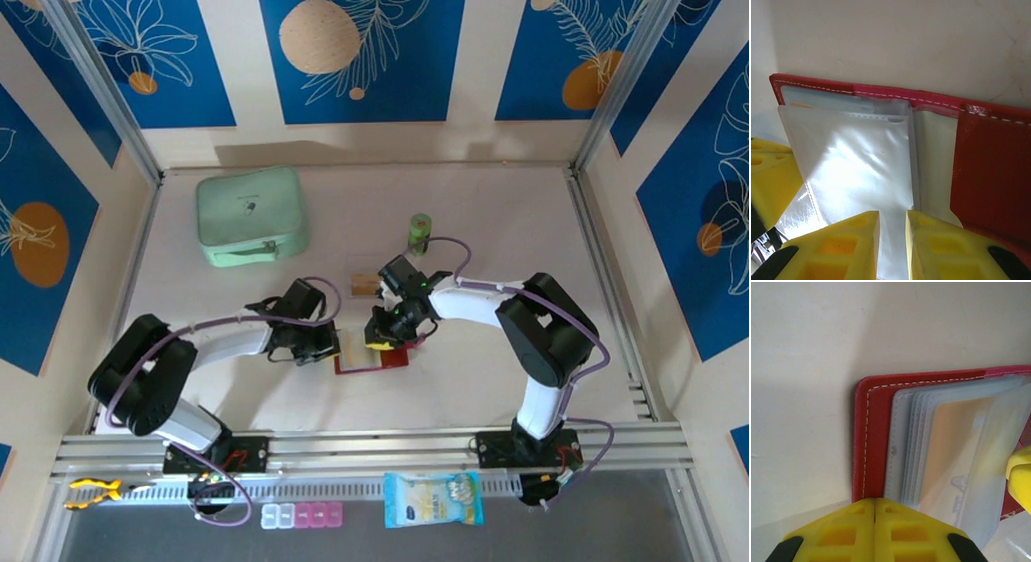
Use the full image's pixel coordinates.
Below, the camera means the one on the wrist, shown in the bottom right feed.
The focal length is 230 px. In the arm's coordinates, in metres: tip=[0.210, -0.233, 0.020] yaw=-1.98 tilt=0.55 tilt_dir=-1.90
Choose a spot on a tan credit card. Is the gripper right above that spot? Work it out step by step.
Tan credit card: pixel (954, 442)
Spot straight below the gripper: (869, 503)
Offset right in the image: about 0.035 m
Offset up in the image: about 0.024 m
Image right, in the arm's axes = (cos(yaw), sin(yaw)) = (cos(-1.98), sin(-1.98)) = (-0.398, -0.917)
Image up, in the arm's axes = (-sin(yaw), cos(yaw)) = (0.917, -0.398)
Move = offset right * image right + offset up * image up = 0.035 * (-0.398, -0.917) + 0.024 * (0.917, -0.398) = (0.008, -0.042) m
Goal = tip + move = (0.210, -0.233) + (0.008, -0.042) = (0.218, -0.275) m
Distance to move = sqrt(0.008^2 + (-0.042)^2) = 0.043 m
Lined up (within 0.02 m)? 0.043 >= 0.02, so no
